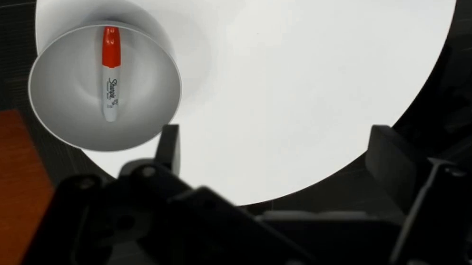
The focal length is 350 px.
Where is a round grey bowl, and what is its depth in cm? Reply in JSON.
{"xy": [65, 76], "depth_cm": 43.5}
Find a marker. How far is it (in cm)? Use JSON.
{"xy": [110, 56], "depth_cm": 41.7}
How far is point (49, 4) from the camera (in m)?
0.41
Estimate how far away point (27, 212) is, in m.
1.52
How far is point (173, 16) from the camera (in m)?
0.45
